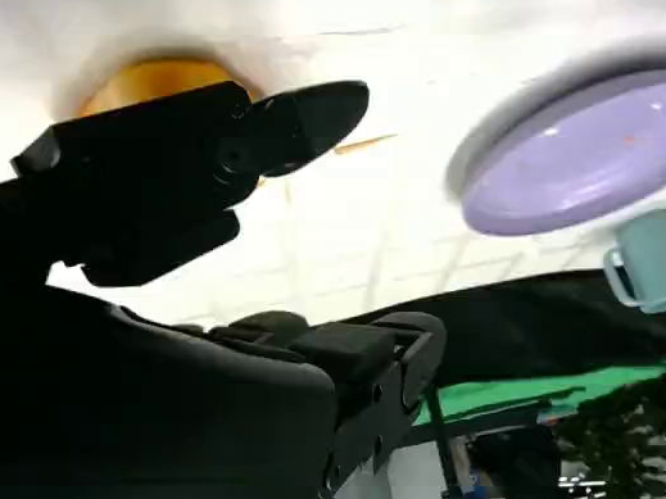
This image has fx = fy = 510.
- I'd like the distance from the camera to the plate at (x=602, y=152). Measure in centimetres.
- The depth is 38.4 cm.
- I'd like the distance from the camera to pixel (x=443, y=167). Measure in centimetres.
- Somewhere near 36.6 cm.
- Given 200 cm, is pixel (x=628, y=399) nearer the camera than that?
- Nope.
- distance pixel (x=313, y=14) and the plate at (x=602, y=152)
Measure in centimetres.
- Roughly 27.1 cm.
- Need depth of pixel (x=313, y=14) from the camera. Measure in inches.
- Close to 8.9 in.
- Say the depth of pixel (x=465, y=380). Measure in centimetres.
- 97.0 cm.
